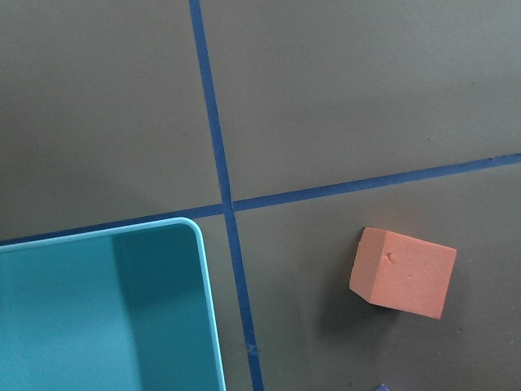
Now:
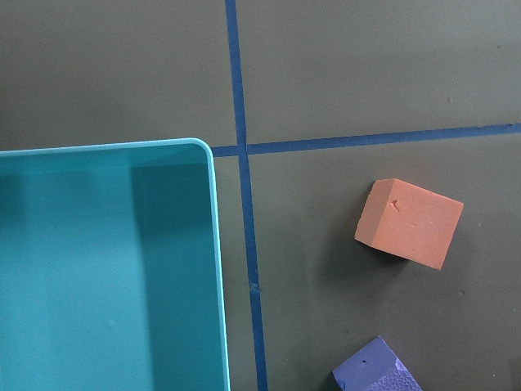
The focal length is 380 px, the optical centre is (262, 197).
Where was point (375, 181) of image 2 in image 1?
[365, 228]
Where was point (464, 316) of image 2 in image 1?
[465, 353]
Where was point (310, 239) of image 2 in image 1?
[305, 292]
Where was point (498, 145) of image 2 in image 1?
[481, 180]
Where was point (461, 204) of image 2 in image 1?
[454, 251]
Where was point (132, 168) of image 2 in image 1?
[114, 239]
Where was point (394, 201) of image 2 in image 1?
[388, 254]
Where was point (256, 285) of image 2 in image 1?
[253, 346]
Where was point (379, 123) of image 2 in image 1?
[363, 168]
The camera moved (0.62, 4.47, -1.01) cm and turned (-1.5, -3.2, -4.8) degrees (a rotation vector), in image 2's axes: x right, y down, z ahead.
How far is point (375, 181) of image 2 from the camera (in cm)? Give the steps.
In image 1: (365, 228)
Lens distortion: small
With the camera's turn undone = (365, 228) rotated by (1.5, 3.2, 4.8) degrees = (385, 228)
Disparity in y = 228 - 181 = 47 px
Pixels from centre = 228 - 197 = 31 px
Depth = (focal length * move down - pixels from centre * move ahead) / disparity = (380 * 4.47 - 31 * (-1.01)) / 47 = (1698.6 - (-31.31)) / 47 = 1729.91 / 47 = 36.8 cm
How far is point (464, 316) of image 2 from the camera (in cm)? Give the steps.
In image 1: (465, 353)
Lens distortion: small
With the camera's turn undone = (465, 353) rotated by (1.5, 3.2, 4.8) degrees = (477, 364)
Disparity in y = 364 - 316 = 48 px
Pixels from centre = 364 - 197 = 167 px
Depth = (focal length * move down - pixels from centre * move ahead) / disparity = (380 * 4.47 - 167 * (-1.01)) / 48 = (1698.6 - (-168.67)) / 48 = 1867.27 / 48 = 38.9 cm
